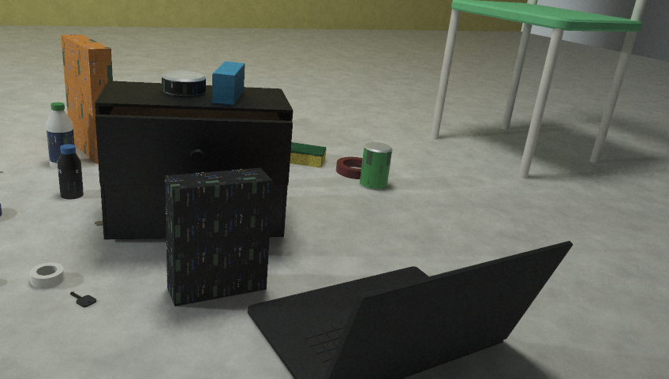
<question>I'd like the distance from the camera to the laptop at [404, 317].</question>
<answer>0.704 m</answer>
<question>What's the camera-distance offset of the sponge at [308, 155] beyond the box at [217, 234]?</question>
<answer>0.671 m</answer>
<question>If I'm looking through this camera, how far away is the surface at [289, 333]?</question>
<answer>0.887 m</answer>
<question>The laptop at [404, 317] and the surface at [86, 139]: distance?</question>
<answer>1.117 m</answer>
